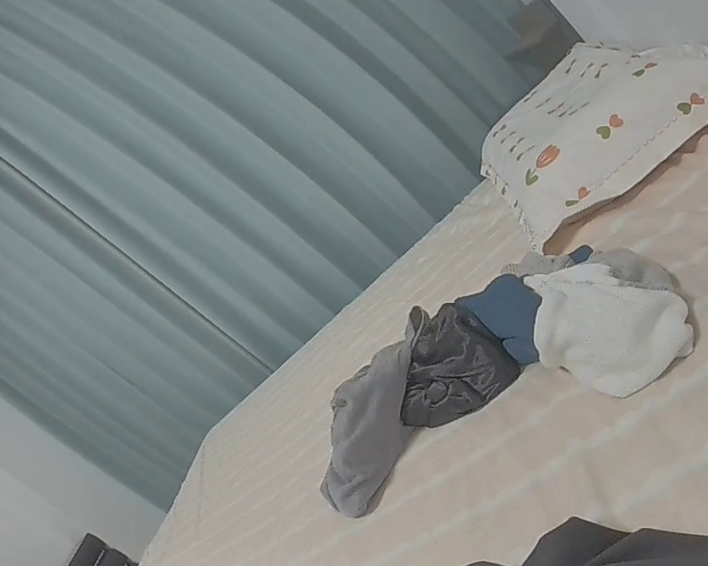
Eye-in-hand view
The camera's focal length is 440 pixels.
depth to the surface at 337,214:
1.7 meters
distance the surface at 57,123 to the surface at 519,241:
1.8 meters
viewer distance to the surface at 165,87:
1.6 meters
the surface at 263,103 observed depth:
1.6 meters
